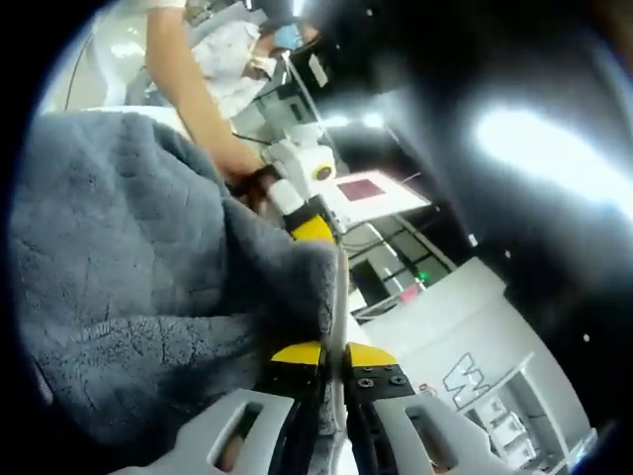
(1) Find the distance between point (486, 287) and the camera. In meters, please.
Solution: 2.22 metres
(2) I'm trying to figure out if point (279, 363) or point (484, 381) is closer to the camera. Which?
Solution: Point (279, 363)
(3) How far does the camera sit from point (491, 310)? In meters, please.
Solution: 2.02 metres
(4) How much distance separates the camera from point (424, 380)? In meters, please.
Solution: 1.92 metres
